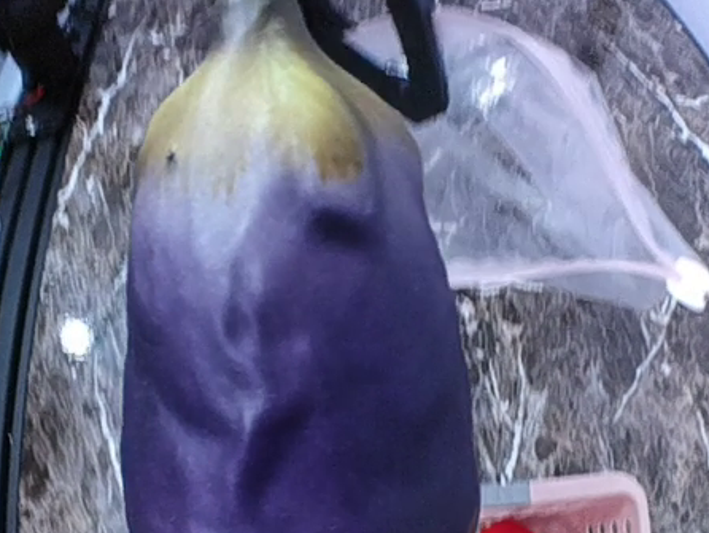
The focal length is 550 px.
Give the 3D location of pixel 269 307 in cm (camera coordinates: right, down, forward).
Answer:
(-1.0, 0.5, 6.5)

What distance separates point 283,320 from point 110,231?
1.316 feet

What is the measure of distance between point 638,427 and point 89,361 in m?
0.40

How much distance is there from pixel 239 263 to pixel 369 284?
1.7cm

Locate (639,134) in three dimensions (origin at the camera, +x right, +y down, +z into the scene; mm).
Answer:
(273, -128, 465)

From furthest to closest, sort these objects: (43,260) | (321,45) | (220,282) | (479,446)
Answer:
(43,260) → (479,446) → (321,45) → (220,282)

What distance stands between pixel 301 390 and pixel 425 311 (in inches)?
0.84

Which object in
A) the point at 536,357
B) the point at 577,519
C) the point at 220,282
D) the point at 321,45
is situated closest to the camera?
the point at 220,282

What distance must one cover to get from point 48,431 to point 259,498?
0.35 meters

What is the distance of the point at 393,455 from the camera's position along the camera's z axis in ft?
0.23

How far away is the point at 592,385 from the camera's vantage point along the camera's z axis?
0.35 meters

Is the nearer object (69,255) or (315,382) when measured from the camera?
(315,382)

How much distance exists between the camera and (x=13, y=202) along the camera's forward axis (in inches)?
17.13

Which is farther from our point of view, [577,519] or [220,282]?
[577,519]

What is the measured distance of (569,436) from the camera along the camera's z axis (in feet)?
1.10

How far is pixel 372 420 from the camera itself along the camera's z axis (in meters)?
0.07

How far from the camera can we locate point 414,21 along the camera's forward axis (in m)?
0.16

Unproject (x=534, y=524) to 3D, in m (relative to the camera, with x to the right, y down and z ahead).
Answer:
(0.116, 0.156, 0.301)

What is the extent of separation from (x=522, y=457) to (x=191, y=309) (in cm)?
31.5

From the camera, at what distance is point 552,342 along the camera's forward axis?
36.7 centimetres

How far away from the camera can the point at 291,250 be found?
6.6 cm

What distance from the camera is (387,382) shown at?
7.1 centimetres

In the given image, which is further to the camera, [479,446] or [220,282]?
[479,446]
